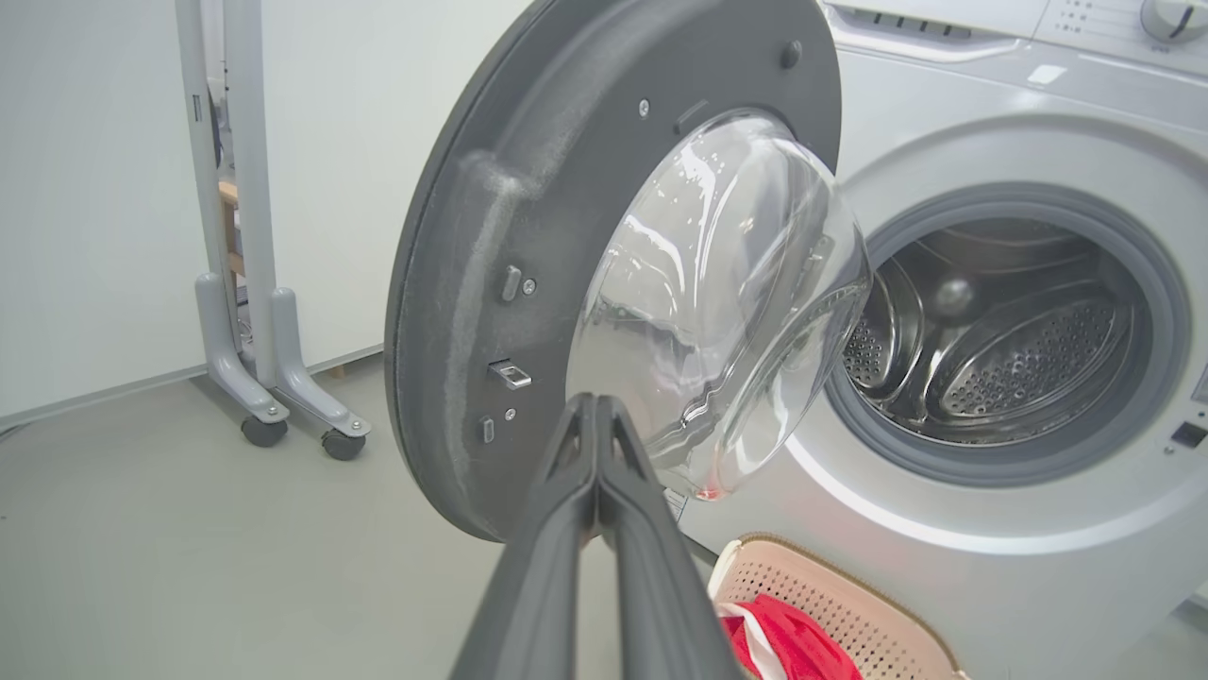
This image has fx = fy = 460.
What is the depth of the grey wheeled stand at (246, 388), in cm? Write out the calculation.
Real size ~ 28.2 cm
Opposite edges: (195, 287), (274, 443)
Apparent size = sqrt((274 - 195)**2 + (443 - 287)**2) = 175 px
Depth = focal length * real size / apparent size = 460 * 28.2 / 175 = 74.1 cm
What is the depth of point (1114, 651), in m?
0.480
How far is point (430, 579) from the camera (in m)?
0.602
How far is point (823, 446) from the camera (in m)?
0.605
